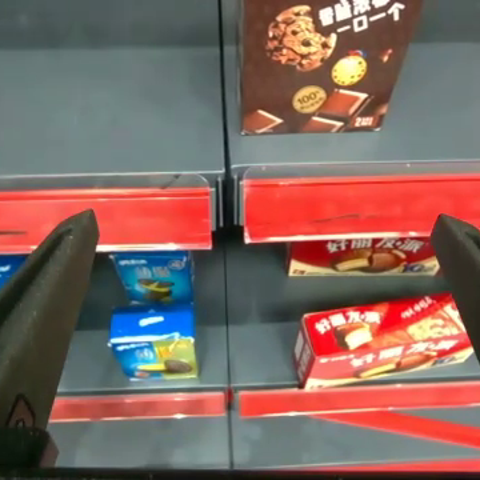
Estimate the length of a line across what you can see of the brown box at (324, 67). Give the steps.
True size ≈ 8.8 cm
Endpoints: (241, 67), (400, 67)
Size in the image = 400 - 241 = 159 px
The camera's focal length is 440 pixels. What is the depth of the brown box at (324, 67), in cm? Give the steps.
Depth = focal length · true size / size in the image = 440 · 8.8 / 159 = 24.4 cm
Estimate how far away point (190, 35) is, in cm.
35.4
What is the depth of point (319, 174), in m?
0.261
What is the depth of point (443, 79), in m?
0.316
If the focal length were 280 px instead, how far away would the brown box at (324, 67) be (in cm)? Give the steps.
Depth = focal length · true size / size in the image = 280 · 8.8 / 159 = 15.5 cm
